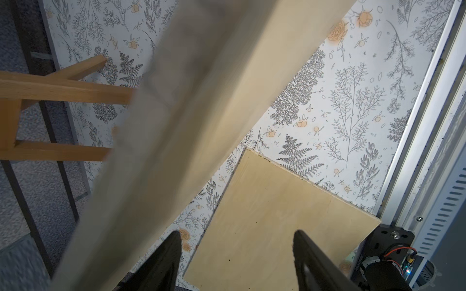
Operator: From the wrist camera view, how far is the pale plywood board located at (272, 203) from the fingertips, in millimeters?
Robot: Something like 285 mm.
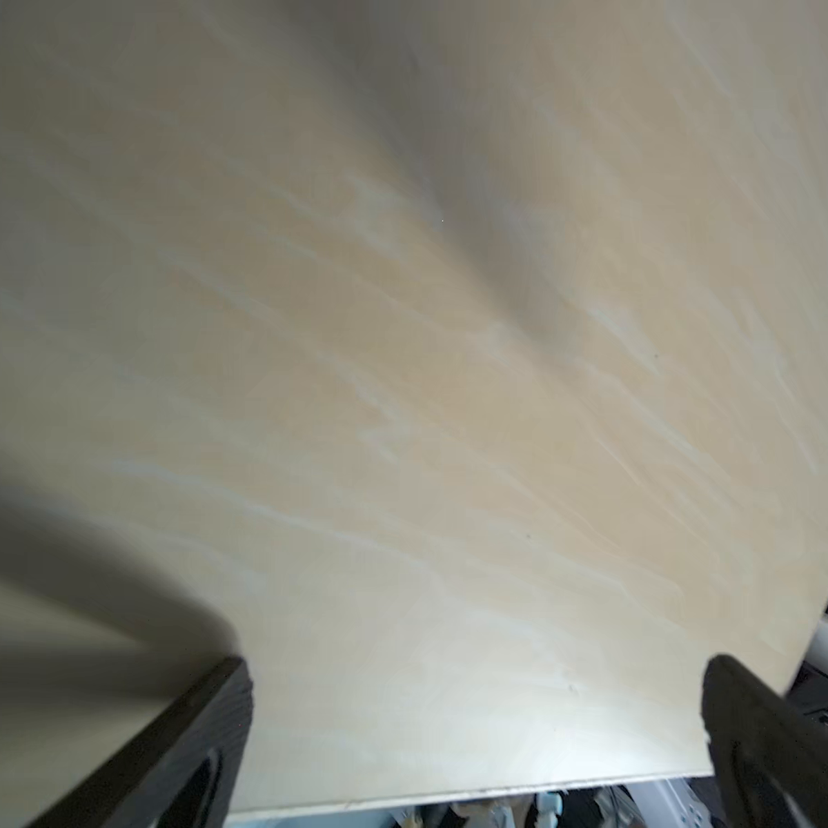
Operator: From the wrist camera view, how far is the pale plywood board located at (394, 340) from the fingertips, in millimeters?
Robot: Something like 67 mm.
